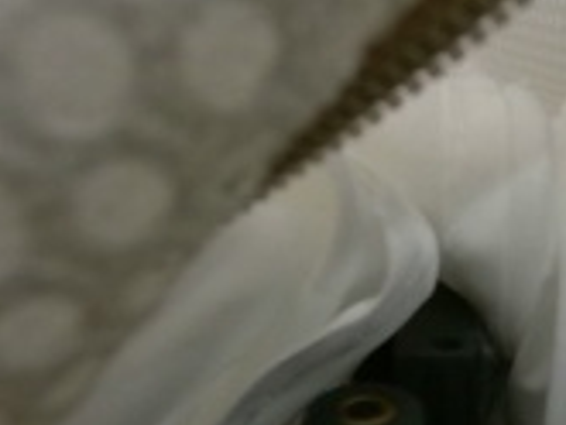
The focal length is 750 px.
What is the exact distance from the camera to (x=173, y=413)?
82 millimetres

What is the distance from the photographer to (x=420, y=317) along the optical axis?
8.2 cm

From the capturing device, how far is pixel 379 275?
0.081 meters

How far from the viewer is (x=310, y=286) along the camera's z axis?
0.083 m

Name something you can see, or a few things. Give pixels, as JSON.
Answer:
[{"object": "zipper", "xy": [478, 22]}]

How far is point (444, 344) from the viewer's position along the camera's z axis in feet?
0.252

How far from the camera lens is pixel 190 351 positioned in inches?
3.21

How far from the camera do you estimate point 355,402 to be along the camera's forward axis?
0.237ft

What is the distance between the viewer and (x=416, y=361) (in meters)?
0.075
